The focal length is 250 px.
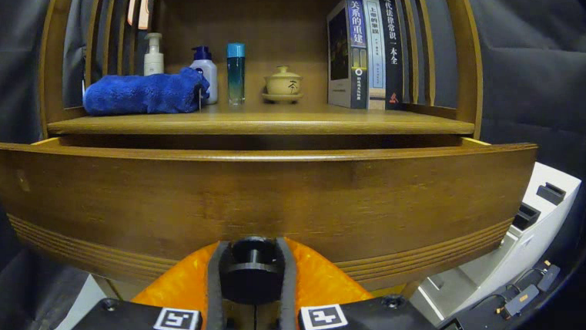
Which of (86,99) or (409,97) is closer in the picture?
(86,99)

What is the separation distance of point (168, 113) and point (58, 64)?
0.20 meters

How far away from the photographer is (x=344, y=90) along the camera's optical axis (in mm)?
446

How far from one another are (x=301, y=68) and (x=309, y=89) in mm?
65

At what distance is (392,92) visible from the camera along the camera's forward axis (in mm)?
414

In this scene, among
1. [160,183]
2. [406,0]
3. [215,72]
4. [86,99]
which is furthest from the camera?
[215,72]

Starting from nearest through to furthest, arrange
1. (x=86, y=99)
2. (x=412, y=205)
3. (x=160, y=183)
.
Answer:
(x=160, y=183), (x=412, y=205), (x=86, y=99)

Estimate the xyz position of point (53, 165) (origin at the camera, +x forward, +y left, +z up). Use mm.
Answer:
(128, 188, -10)

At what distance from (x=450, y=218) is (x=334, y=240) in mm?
111

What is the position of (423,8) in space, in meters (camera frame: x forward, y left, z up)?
(0.295, -0.242, 0.286)

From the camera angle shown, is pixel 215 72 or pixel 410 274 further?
pixel 215 72

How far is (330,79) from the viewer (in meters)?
0.54

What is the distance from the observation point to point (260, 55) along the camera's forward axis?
547 millimetres

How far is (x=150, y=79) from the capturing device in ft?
0.96

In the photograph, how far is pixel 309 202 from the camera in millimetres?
157

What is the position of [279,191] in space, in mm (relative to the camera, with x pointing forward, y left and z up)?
(152, 8, -19)

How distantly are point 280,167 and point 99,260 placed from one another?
0.19 metres

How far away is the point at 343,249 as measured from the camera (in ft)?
0.58

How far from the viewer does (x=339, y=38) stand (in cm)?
44.4

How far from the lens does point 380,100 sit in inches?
16.29

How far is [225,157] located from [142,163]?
0.06 m

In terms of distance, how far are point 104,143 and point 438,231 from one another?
37.0 cm
